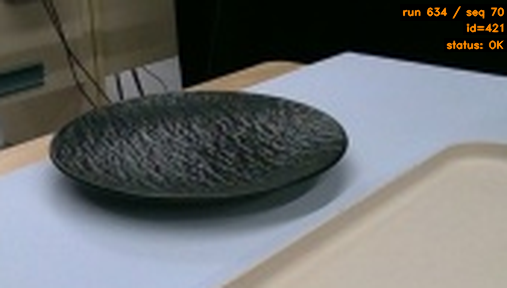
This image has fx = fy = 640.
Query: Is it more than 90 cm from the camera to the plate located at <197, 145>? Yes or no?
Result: No.
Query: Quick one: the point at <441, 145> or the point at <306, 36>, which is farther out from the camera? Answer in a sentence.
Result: The point at <306, 36> is the farther one.
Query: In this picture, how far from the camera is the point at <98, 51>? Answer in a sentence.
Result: The point at <98, 51> sits about 168.2 cm away.
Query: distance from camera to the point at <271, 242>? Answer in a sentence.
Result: I'd say 36.0 cm.
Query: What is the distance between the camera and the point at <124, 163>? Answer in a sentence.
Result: I'd estimate 42.6 cm.
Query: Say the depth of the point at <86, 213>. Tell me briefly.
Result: 38.9 cm, roughly.
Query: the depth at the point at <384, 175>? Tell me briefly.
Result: 45.1 cm or so.
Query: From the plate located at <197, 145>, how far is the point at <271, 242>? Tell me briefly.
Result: Looks like 13.1 cm.
